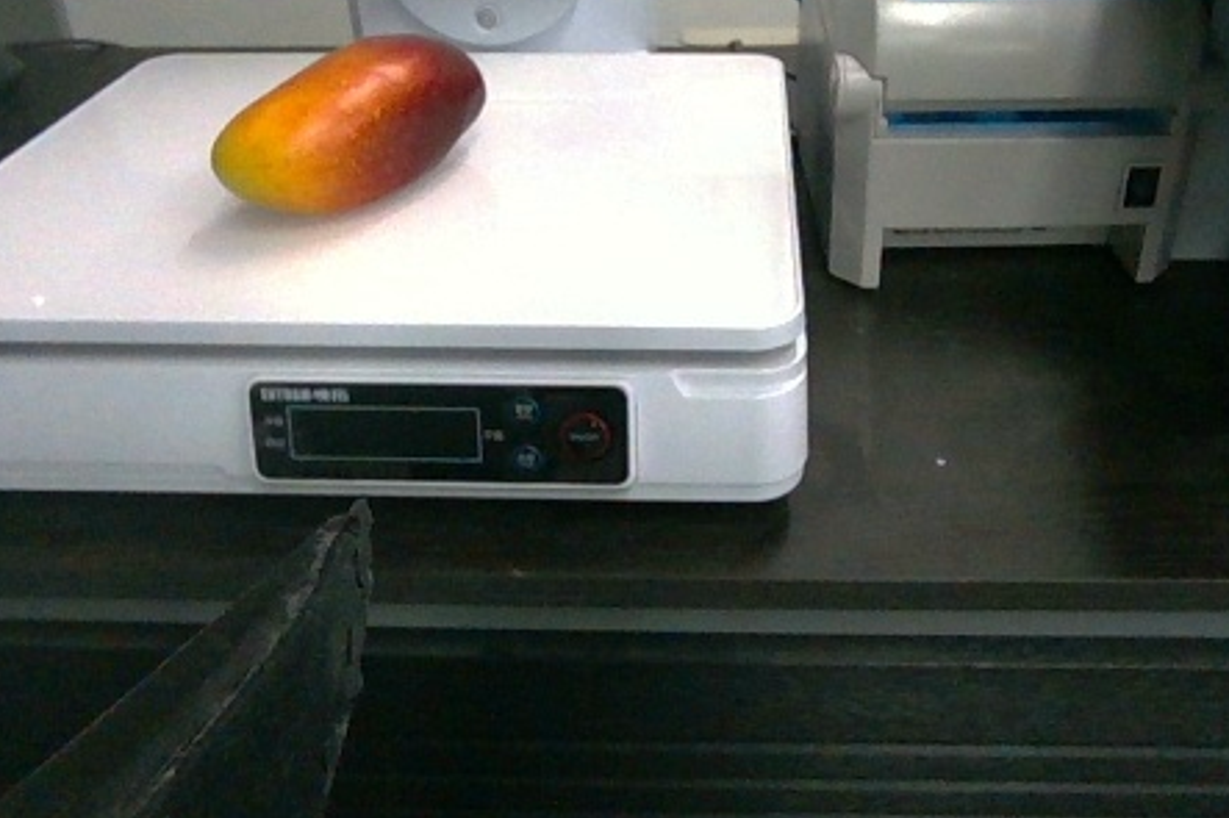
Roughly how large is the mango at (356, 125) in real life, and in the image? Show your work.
Real size ~ 11.2 cm
Opposite edges: (238, 196), (469, 58)
Apparent size = sqrt((469 - 238)**2 + (196 - 58)**2) = 269 px
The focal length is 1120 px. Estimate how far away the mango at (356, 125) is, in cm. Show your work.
Distance from the camera = focal length * real size / apparent size = 1120 * 11.2 / 269 = 46.6 cm
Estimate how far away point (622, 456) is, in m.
0.388
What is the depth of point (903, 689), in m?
0.421
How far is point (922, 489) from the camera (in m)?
0.436
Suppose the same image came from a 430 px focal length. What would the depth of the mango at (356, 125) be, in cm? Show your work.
Distance from the camera = focal length * real size / apparent size = 430 * 11.2 / 269 = 17.9 cm
